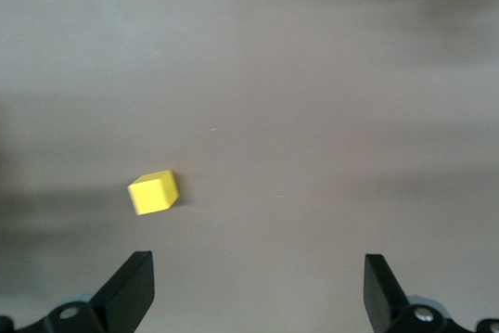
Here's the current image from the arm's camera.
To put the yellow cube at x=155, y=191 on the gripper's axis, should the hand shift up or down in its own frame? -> down
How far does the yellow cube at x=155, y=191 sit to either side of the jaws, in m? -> left by 0.181 m
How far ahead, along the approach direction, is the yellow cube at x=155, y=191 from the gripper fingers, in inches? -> 14.4 in
